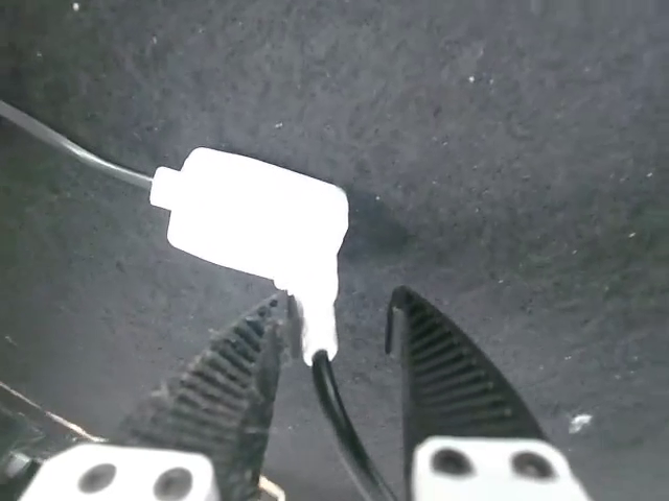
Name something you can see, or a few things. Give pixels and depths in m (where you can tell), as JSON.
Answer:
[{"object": "inserted plug", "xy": [315, 314]}, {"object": "outlet socket", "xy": [252, 214], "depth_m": 0.140}]

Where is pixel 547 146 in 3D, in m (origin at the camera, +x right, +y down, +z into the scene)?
(0.062, -0.027, 0.135)

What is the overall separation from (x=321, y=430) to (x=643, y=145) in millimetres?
169

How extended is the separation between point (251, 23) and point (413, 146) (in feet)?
0.181

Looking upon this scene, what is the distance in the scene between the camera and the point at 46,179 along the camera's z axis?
15.6 centimetres

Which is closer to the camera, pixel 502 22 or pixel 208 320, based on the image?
pixel 502 22

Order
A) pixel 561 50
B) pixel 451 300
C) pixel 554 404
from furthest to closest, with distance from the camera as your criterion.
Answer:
pixel 554 404 → pixel 451 300 → pixel 561 50

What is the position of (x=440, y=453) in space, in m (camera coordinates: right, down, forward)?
(0.018, 0.034, 0.078)

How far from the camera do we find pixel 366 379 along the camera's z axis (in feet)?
0.646

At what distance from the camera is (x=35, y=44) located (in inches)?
5.17

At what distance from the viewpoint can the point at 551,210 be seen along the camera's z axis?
14.6 centimetres

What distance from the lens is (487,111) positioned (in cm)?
13.1

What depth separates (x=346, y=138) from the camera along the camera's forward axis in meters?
0.139

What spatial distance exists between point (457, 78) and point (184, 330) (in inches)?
5.40

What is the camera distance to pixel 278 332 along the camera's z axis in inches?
4.66

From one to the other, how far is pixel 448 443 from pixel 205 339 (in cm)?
13.4

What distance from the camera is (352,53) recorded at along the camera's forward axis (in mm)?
125

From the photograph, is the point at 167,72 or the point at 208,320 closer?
the point at 167,72
